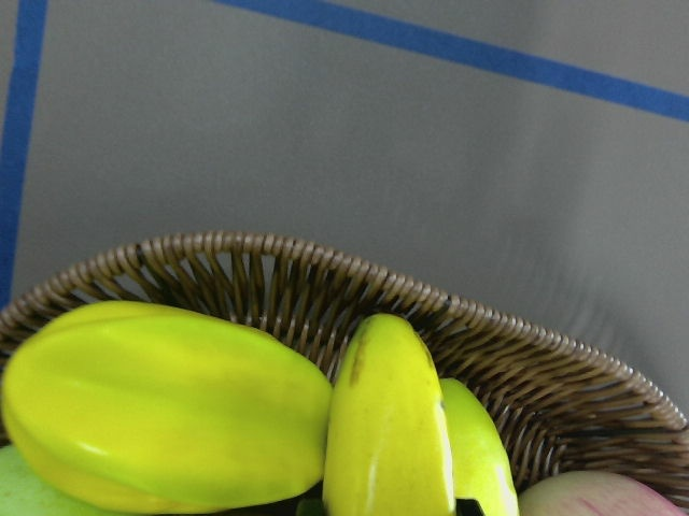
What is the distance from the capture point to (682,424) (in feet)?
0.593

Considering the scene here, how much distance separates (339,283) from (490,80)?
0.346 feet

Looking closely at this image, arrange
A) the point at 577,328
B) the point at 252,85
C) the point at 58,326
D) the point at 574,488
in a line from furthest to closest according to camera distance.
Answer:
1. the point at 577,328
2. the point at 252,85
3. the point at 574,488
4. the point at 58,326

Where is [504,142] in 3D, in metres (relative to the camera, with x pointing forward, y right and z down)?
(0.205, 0.066, -0.047)

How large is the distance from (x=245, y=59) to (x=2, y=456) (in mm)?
160

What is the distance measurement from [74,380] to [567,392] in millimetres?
175

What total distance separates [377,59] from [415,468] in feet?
0.487

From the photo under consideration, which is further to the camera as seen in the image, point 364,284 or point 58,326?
point 364,284

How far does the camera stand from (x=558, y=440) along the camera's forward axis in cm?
21.8

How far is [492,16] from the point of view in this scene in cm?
19.7

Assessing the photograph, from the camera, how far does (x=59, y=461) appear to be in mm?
132

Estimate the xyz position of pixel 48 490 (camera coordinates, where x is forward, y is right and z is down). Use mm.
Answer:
(150, -90, 71)

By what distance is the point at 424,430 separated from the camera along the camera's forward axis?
140mm

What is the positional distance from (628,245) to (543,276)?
4.0 cm

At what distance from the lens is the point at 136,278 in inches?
6.50

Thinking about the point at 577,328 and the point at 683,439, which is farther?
the point at 577,328

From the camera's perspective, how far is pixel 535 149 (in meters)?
0.207

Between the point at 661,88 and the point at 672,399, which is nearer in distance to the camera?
the point at 661,88

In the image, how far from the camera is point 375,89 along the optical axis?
0.197 meters

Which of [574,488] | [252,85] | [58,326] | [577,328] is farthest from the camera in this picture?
[577,328]

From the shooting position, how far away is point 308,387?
0.158 metres

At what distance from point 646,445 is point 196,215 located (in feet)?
0.654

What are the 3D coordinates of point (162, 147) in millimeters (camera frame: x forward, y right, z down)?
(193, -71, -42)
